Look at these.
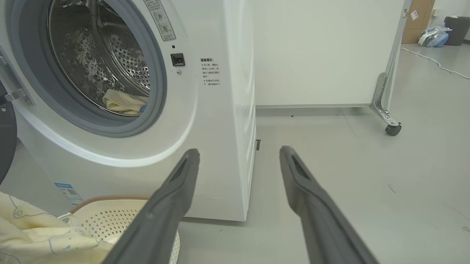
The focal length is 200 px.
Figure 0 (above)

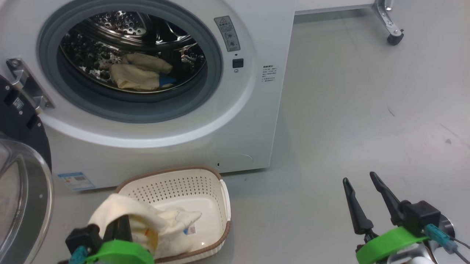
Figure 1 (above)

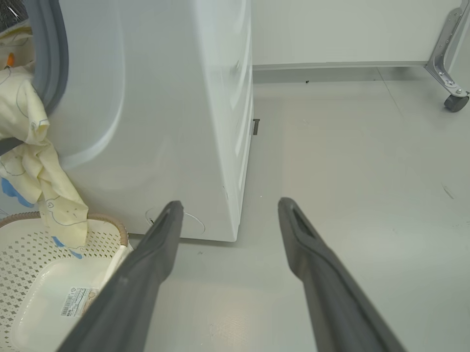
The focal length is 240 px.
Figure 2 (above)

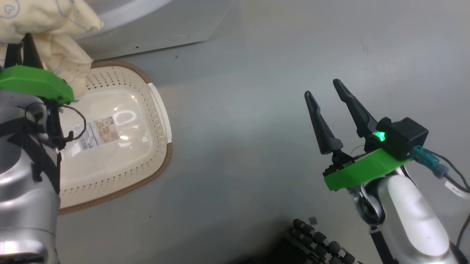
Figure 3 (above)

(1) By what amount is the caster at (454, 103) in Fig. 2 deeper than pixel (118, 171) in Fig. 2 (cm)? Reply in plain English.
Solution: About 36.7 centimeters further away.
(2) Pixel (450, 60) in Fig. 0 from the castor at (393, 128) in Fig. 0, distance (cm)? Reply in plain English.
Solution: It comes to 138.9 centimeters.
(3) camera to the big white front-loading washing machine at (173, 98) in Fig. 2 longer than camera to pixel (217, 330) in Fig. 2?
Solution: no
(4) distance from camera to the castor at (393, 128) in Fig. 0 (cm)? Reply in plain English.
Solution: About 87.3 centimeters.
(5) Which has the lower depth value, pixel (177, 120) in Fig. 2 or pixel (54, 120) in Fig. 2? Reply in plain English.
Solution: Pixel (177, 120) in Fig. 2 is closer.
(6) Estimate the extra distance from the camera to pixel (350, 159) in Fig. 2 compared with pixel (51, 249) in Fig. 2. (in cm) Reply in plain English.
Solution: Around 14.9 centimeters deeper.
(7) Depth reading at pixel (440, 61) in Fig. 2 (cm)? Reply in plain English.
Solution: 76.8 centimeters, roughly.
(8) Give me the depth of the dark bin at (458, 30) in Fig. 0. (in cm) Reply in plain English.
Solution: Looks like 166.2 centimeters.
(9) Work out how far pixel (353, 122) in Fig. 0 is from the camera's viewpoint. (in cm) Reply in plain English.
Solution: It's 100.1 centimeters away.
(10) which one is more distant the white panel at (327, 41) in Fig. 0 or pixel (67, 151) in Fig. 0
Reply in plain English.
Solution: That's the white panel at (327, 41) in Fig. 0.
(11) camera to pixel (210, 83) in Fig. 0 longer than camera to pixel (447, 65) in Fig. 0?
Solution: no
